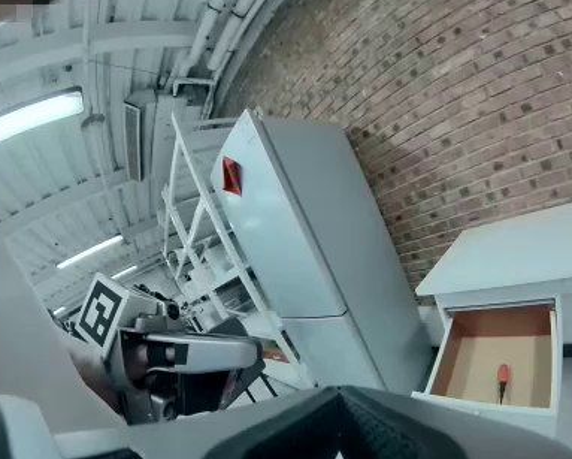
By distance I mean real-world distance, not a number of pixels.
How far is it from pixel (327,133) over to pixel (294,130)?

About 21.2 centimetres

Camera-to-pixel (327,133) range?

About 108.9 centimetres

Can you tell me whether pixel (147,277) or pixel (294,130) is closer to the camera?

Pixel (294,130)

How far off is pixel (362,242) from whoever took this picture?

About 97.3 centimetres

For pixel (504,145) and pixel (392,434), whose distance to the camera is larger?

Pixel (504,145)

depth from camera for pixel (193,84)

About 203.1 centimetres

